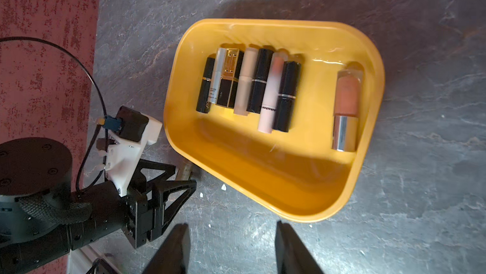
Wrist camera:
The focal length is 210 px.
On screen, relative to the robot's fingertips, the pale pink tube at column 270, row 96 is higher.
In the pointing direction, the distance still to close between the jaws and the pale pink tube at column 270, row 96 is 17.9 cm.
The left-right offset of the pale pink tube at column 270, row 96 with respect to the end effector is 4.8 cm to the right.
